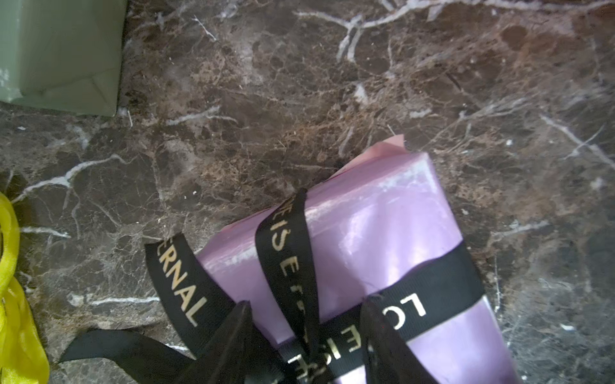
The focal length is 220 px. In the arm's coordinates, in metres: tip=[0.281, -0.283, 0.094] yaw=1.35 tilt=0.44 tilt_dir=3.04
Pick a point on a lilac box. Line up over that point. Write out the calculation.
Lilac box: at (365, 225)
Spot straight below the gripper: (304, 313)
Gap right in the picture ≈ 0.026 m
Gap up in the picture ≈ 0.036 m
Picture right, in the arm's axes = (cos(yaw), sin(yaw)) = (cos(1.35), sin(1.35)) = (0.219, 0.976)
Picture up, in the arm's axes = (-sin(yaw), cos(yaw)) = (-0.976, 0.219)
Move = gap right * picture right + gap up * picture up = 0.026 * (0.219, 0.976) + 0.036 * (-0.976, 0.219) = (-0.029, 0.033) m
Goal = tip + move = (0.281, -0.283) + (-0.029, 0.033) = (0.252, -0.250) m
Distance to move = sqrt((-0.029)^2 + 0.033^2) = 0.044 m
Already lined up (within 0.02 m)? 0.044 >= 0.02, so no
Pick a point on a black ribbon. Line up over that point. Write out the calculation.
Black ribbon: at (432, 282)
Spot straight below the gripper: (304, 313)
Gap right in the picture ≈ 0.056 m
Gap up in the picture ≈ 0.012 m
Picture right, in the arm's axes = (cos(yaw), sin(yaw)) = (cos(1.35), sin(1.35)) = (0.219, 0.976)
Picture up, in the arm's axes = (-sin(yaw), cos(yaw)) = (-0.976, 0.219)
Move = gap right * picture right + gap up * picture up = 0.056 * (0.219, 0.976) + 0.012 * (-0.976, 0.219) = (0.001, 0.057) m
Goal = tip + move = (0.281, -0.283) + (0.001, 0.057) = (0.282, -0.226) m
Distance to move = sqrt(0.001^2 + 0.057^2) = 0.057 m
Already lined up (within 0.02 m)? 0.057 >= 0.02, so no
